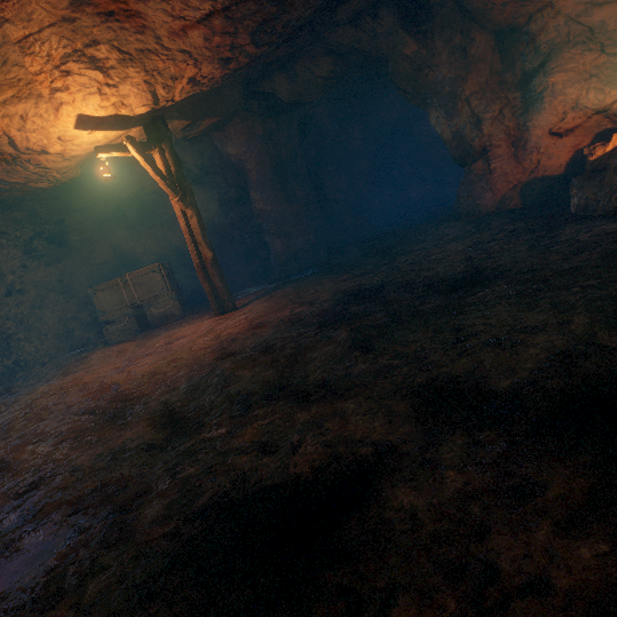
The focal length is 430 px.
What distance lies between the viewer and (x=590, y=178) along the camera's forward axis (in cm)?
656

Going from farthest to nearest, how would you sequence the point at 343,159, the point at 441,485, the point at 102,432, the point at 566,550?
the point at 343,159 > the point at 102,432 > the point at 441,485 > the point at 566,550

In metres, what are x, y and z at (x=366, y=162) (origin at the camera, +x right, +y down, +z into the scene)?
(2.43, -6.21, 17.56)

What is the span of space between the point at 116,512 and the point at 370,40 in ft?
33.3

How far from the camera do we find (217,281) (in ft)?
32.0

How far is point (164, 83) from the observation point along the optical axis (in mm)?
7749

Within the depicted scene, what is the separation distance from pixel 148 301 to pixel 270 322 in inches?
245

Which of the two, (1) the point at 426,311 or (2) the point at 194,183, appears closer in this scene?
(1) the point at 426,311

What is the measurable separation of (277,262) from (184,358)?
733cm

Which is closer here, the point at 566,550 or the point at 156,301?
the point at 566,550

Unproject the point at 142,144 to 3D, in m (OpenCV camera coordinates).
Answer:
(-3.59, -3.55, 8.83)

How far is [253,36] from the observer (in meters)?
7.03

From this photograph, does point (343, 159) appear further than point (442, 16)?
Yes

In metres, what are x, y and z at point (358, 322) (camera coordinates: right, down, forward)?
(0.59, 0.14, 5.11)

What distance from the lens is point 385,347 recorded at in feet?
13.1

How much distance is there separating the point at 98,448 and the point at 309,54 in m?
9.68

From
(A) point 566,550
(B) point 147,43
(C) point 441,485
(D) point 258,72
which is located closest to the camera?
(A) point 566,550

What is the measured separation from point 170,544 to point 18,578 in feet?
3.05

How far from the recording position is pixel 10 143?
8.19 metres

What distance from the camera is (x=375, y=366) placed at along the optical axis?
3618mm

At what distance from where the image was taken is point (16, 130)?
25.4 feet

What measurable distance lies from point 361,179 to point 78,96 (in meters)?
12.3

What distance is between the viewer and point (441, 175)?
61.5 ft
